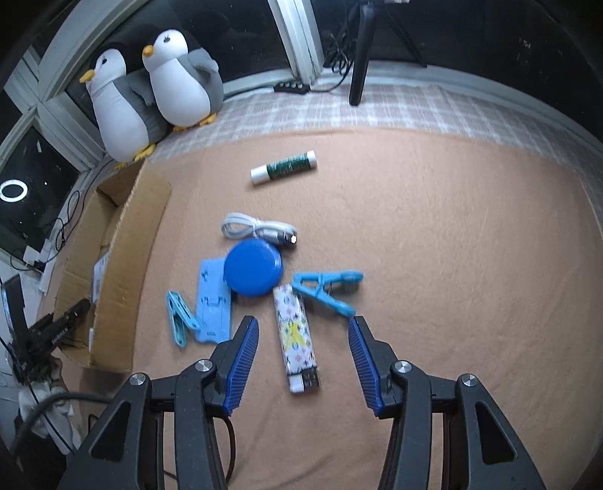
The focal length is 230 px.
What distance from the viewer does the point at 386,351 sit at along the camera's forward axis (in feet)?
0.28

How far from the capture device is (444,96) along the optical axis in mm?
251

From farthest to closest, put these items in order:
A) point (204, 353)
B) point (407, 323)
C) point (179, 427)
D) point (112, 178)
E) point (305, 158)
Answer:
point (112, 178) > point (305, 158) > point (204, 353) > point (407, 323) > point (179, 427)

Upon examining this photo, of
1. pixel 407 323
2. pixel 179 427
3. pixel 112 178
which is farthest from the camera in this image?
pixel 112 178

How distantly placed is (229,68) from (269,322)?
482 millimetres

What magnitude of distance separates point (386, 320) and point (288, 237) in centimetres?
10.1

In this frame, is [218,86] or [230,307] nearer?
[230,307]

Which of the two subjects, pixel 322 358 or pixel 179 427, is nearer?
pixel 179 427

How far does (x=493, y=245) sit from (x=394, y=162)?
131 millimetres

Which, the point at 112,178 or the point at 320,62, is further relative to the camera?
the point at 320,62

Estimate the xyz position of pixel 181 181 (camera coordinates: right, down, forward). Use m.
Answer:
(-0.171, -0.113, 0.284)

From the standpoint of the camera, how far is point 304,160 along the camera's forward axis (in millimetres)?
223

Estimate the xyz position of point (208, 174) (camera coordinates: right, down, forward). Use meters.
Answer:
(-0.122, -0.113, 0.272)

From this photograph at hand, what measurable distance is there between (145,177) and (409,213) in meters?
0.29

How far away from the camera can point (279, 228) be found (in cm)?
19.0

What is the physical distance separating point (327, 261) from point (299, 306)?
45 millimetres

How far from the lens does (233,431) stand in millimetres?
150

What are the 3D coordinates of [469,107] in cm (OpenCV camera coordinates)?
(26.0, -23.9, 23.3)

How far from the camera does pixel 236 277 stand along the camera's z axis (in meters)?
0.18

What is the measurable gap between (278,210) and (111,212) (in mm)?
329

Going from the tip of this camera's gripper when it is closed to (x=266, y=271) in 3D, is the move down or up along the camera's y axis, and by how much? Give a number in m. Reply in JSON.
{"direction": "up", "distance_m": 0.028}

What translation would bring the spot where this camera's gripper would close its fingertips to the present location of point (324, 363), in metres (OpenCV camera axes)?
(0.015, 0.040, 0.032)

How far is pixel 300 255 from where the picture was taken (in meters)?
0.20

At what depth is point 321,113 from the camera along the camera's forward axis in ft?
0.91

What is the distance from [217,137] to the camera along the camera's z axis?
1.019 feet

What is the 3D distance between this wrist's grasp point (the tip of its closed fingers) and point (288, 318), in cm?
4.2

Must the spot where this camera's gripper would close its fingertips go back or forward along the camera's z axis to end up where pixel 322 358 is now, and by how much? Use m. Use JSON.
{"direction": "forward", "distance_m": 0.033}
